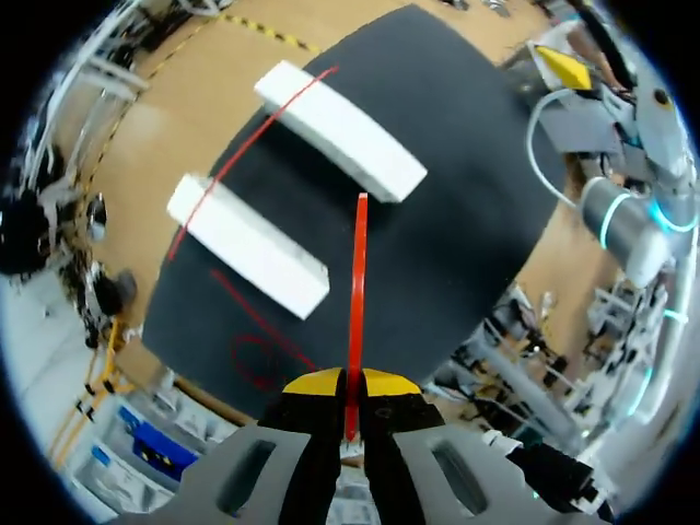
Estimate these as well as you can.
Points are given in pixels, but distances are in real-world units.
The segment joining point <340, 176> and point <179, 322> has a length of 0.459 meters.
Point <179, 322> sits 0.398 meters from the camera.
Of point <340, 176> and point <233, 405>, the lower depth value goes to point <340, 176>.
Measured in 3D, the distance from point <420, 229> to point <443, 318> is 0.216 meters.
